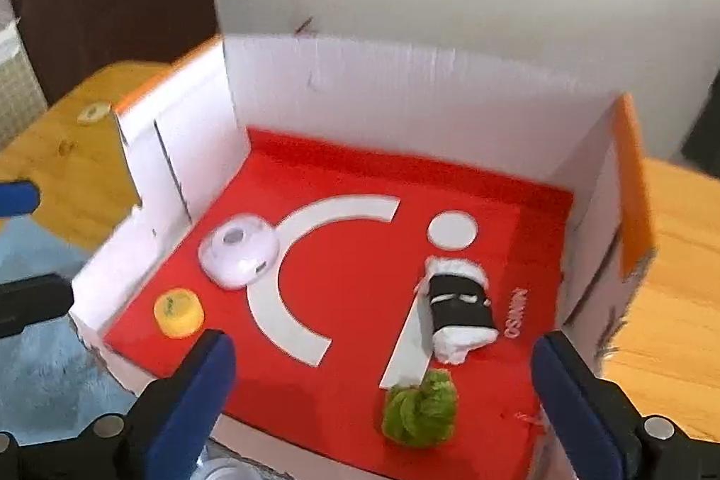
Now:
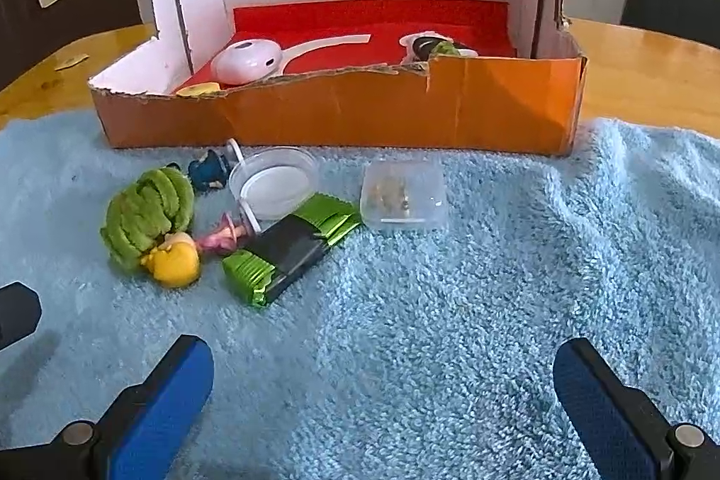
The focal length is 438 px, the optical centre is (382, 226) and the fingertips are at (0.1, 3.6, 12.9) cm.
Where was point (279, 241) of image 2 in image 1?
out of view
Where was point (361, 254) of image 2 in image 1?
out of view
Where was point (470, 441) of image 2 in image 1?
out of view
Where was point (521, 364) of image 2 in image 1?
out of view
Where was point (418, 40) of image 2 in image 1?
[436, 282]
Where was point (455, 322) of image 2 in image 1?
out of view
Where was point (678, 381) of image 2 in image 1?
out of view
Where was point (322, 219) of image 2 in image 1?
out of view
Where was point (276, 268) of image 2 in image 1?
out of view
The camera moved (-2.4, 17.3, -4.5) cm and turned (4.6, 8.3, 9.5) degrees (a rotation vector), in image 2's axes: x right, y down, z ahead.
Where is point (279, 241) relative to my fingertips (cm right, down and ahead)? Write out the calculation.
In image 1: out of view, so can't triangulate
Estimated depth ~ 16.0 cm
Right of the camera = (x - centre x) * depth / focal length = (279 - 382) * 16.0 / 438 = -3.8 cm
Down from the camera = (y - centre y) * depth / focal length = (241 - 226) * 16.0 / 438 = 0.5 cm
Offset = (right, down, depth) - fingertips = (-3.8, 0.5, 16.0) - (0.1, 3.6, 12.9) = (-3.9, -3.1, 3.1) cm
Is that point where the fingertips would close? no
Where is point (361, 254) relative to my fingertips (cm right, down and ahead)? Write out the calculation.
In image 1: out of view, so can't triangulate
Estimated depth ~ 16.6 cm
Right of the camera = (x - centre x) * depth / focal length = (361 - 382) * 16.6 / 438 = -0.8 cm
Down from the camera = (y - centre y) * depth / focal length = (254 - 226) * 16.6 / 438 = 1.1 cm
Offset = (right, down, depth) - fingertips = (-0.8, 1.1, 16.6) - (0.1, 3.6, 12.9) = (-0.9, -2.5, 3.7) cm
Is that point where the fingertips would close? no
